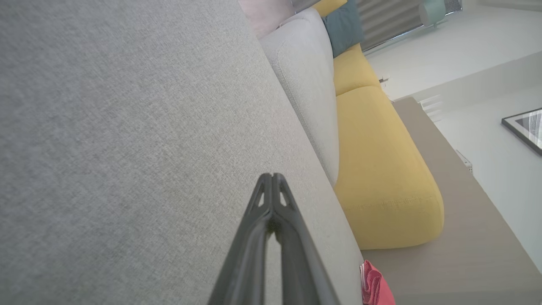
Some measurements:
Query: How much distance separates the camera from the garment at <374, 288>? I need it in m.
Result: approx. 0.486m
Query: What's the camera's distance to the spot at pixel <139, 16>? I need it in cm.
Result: approx. 15.4cm
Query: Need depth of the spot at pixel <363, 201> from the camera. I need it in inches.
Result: approx. 30.4in
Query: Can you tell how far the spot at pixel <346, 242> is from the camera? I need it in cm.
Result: approx. 46.6cm
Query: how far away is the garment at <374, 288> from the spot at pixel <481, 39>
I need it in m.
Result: approx. 2.657m
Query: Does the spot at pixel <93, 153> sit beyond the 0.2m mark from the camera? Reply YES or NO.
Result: NO
